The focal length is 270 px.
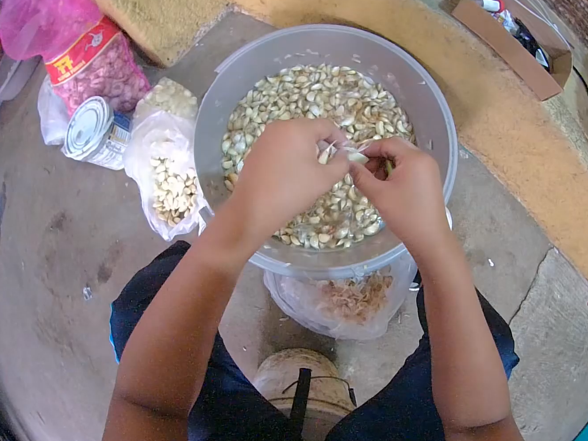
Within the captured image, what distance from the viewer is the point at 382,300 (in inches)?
22.87

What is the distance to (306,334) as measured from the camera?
2.373ft

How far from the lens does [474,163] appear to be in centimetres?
71.8

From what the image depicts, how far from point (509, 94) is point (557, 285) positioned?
0.894 metres

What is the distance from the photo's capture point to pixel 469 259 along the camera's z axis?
2.333 feet

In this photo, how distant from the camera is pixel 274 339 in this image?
0.724 meters

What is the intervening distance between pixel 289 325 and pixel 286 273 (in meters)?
0.284

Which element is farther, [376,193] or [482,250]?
[482,250]

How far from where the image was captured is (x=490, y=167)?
27.77 inches

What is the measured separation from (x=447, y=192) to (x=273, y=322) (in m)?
0.559

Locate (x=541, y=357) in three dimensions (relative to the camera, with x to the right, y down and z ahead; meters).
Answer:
(1.032, 0.583, 0.684)

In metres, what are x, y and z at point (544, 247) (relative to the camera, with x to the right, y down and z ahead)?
(0.987, 0.090, 0.740)

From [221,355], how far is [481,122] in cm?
78.2

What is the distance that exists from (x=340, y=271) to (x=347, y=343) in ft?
1.081

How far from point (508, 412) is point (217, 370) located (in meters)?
0.364

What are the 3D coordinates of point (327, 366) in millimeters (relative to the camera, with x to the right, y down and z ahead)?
(77, 376, 631)

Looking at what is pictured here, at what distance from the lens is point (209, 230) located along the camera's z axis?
0.669 feet

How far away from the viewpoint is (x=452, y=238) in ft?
0.666

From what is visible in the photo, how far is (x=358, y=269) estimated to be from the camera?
1.695 ft
